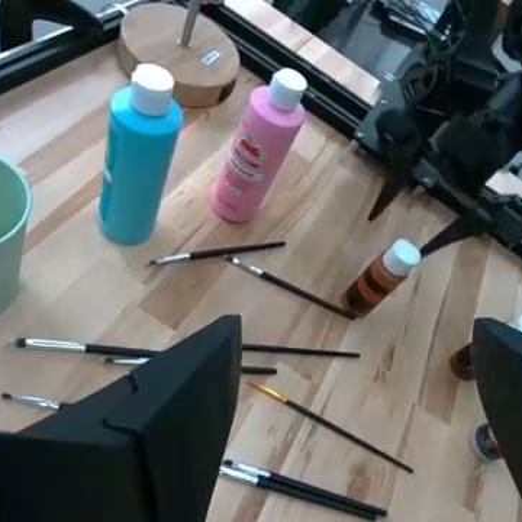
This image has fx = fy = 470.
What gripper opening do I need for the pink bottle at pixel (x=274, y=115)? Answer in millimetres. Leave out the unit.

46

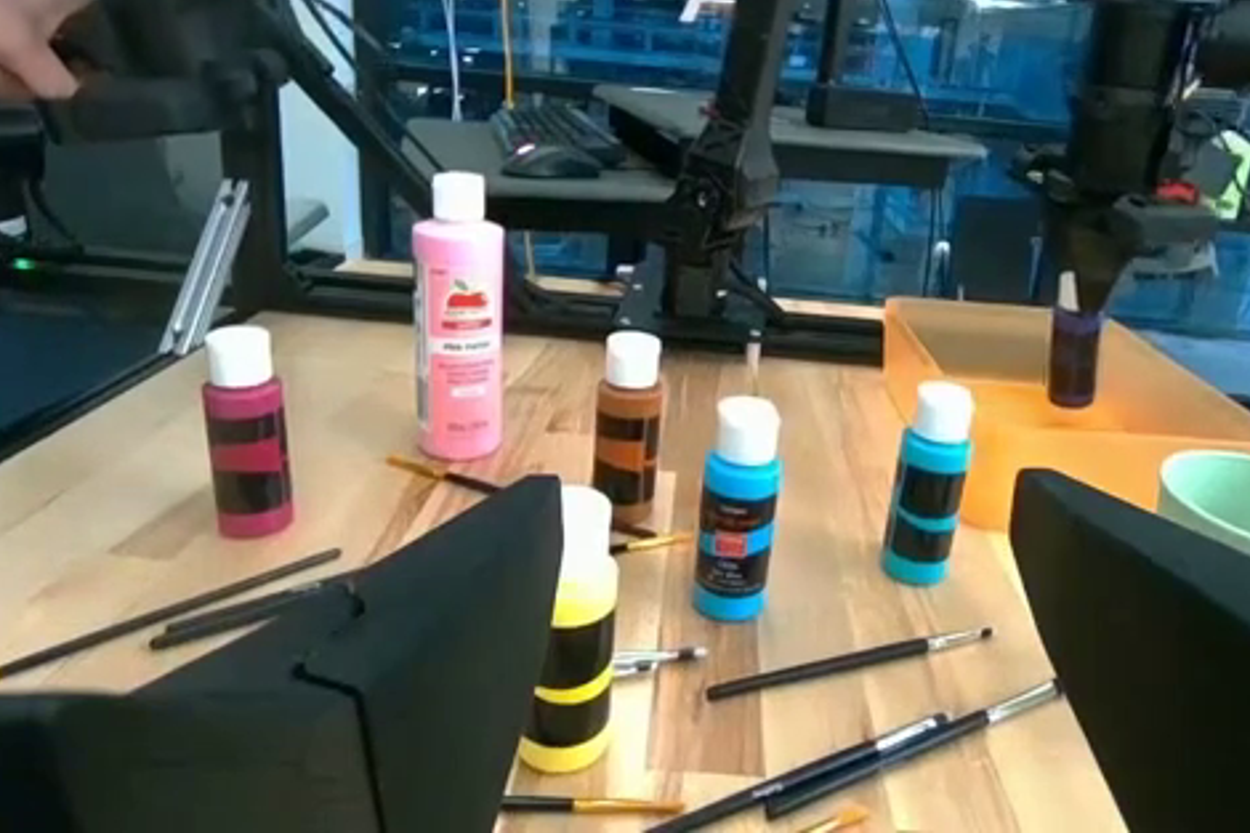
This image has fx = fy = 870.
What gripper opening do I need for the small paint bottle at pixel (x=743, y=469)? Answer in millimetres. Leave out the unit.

31

